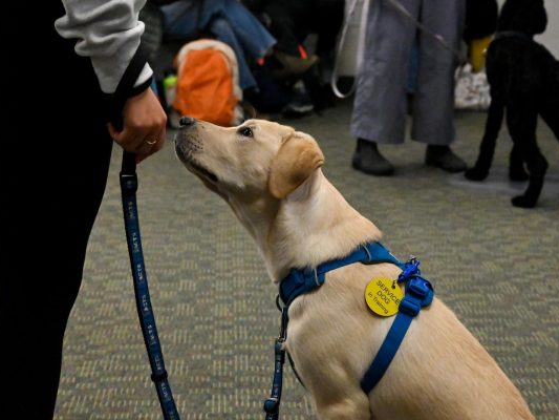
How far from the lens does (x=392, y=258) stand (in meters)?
1.42

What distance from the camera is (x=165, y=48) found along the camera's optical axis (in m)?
5.01

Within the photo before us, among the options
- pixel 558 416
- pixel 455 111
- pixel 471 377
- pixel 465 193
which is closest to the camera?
pixel 471 377

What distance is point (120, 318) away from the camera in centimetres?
225

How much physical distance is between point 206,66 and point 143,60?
3545 mm

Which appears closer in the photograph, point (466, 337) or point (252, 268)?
point (466, 337)

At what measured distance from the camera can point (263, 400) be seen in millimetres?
1821

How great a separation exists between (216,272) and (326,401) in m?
1.28

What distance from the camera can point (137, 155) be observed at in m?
1.21

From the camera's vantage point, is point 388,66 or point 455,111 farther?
point 455,111

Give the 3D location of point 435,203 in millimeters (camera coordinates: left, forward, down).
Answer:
(-688, 3418, -30)

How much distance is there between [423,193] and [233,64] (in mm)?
1641

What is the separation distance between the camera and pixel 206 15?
4823mm

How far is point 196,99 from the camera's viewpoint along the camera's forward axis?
459 cm

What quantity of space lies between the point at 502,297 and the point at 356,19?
3.55 m

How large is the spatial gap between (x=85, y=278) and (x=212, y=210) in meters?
0.85

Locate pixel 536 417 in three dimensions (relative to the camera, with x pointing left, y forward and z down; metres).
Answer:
(-0.59, 1.78, 0.47)

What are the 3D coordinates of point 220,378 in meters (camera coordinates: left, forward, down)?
(0.15, 1.93, 0.42)

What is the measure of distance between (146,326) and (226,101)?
3349 millimetres

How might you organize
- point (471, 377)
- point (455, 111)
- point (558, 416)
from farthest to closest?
point (455, 111)
point (558, 416)
point (471, 377)

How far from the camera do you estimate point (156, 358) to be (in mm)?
1361

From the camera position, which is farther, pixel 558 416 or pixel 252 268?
pixel 252 268

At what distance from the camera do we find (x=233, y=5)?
486cm
